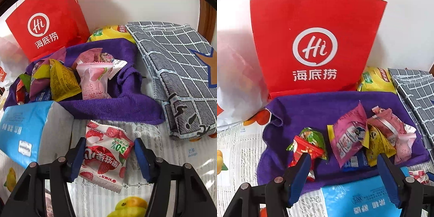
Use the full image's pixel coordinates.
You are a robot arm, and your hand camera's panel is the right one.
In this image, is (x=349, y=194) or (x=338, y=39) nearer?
(x=349, y=194)

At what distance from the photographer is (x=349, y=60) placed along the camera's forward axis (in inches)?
9.91

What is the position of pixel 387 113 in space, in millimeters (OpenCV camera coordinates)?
(142, 10, 260)

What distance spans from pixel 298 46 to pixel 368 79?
0.722 feet

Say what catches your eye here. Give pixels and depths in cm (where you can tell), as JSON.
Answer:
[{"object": "yellow packet", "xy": [376, 79], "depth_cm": 35.0}, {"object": "purple towel", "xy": [313, 108], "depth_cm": 31.2}, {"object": "red Hi bag", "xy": [313, 42], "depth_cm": 21.3}, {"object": "blue tissue pack", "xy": [358, 205], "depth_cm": 12.9}, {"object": "folded grey checked cloth", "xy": [427, 112]}]

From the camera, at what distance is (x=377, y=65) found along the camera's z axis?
416mm

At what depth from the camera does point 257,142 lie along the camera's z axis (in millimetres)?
253

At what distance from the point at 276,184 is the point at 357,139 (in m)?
0.159

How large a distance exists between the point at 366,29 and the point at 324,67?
0.391ft

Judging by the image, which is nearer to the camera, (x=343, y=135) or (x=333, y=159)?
(x=343, y=135)

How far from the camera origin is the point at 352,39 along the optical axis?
21.4 centimetres

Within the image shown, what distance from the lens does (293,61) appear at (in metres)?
0.237

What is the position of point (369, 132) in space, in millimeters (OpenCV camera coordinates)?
(80, 42, 214)

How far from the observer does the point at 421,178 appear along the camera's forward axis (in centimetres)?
17.7

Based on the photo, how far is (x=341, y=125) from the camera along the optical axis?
8.57 inches

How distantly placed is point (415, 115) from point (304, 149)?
0.295 m

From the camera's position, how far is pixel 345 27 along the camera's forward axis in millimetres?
194

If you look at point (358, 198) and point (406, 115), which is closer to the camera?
point (358, 198)
